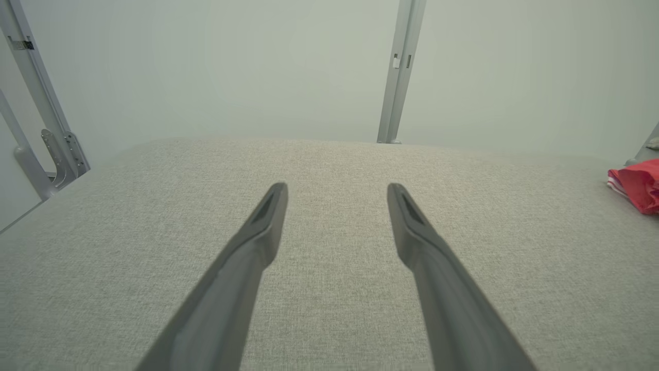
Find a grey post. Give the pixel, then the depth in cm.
(399,72), 72.6cm

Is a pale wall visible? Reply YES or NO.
YES

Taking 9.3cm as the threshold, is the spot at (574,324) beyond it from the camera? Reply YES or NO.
YES

